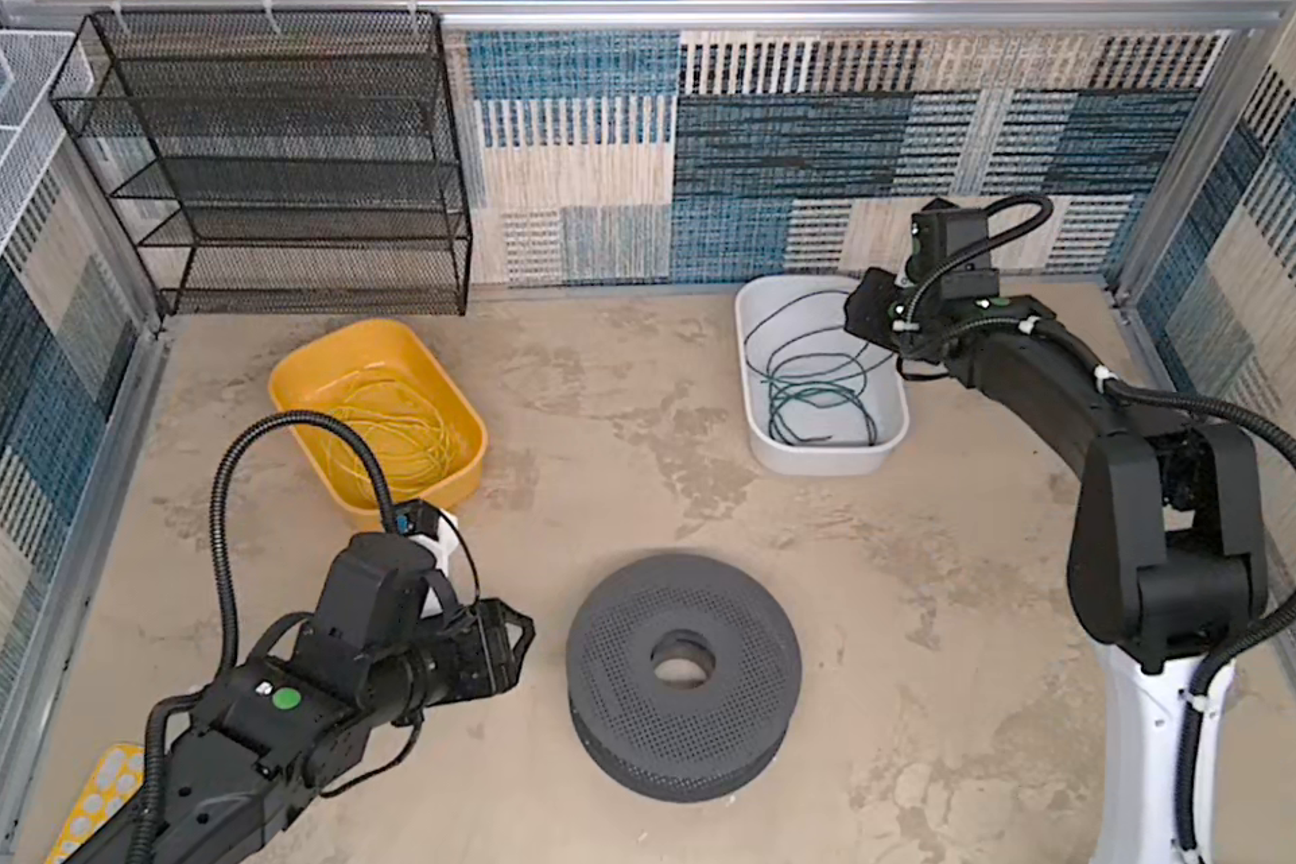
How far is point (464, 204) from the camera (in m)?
1.135
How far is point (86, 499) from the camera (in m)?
1.106
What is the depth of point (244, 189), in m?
1.143
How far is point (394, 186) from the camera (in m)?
1.156
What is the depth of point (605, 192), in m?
1.175
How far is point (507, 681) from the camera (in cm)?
72.5
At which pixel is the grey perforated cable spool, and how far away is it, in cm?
(664, 742), 81.3 cm
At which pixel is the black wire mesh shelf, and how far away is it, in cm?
(256, 163), 112.6 cm
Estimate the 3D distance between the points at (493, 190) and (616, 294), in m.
0.203
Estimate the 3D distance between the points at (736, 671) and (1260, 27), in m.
0.803
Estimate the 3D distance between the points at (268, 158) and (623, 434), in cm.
49.2
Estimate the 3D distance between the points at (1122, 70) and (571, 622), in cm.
80.6
